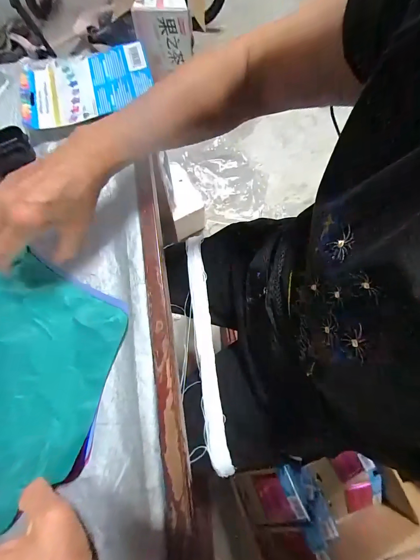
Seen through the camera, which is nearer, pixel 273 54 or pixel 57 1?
pixel 273 54

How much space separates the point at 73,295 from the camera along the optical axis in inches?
12.20

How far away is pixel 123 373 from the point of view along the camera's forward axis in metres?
0.284

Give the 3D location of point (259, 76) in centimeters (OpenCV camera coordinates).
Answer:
(5.2, -21.6, 28.7)

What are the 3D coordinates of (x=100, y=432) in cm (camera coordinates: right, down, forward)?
(-11.0, 15.3, 27.1)

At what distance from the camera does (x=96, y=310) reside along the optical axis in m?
0.304

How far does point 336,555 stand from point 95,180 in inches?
35.83

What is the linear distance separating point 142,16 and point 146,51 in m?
0.105

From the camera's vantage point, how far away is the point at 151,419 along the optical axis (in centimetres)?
26.4

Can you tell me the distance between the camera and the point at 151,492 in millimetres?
246

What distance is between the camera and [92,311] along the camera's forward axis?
30.4 cm

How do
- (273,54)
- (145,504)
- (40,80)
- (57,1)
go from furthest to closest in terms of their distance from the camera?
1. (57,1)
2. (40,80)
3. (273,54)
4. (145,504)

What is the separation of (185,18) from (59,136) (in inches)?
42.45

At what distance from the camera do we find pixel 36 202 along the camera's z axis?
24.1cm

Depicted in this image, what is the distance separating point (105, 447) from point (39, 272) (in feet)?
0.678

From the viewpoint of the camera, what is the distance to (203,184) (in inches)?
43.99

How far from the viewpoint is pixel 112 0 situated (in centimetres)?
131.9

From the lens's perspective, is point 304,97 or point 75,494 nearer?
point 75,494

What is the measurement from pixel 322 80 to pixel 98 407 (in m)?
0.411

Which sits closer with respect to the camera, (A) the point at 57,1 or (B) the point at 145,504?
(B) the point at 145,504

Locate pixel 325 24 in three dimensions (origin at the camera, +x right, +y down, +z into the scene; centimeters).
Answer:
(10.4, -23.1, 24.4)

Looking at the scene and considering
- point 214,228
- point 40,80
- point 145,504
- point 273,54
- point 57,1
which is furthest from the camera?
point 57,1

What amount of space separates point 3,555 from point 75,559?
5.3 centimetres
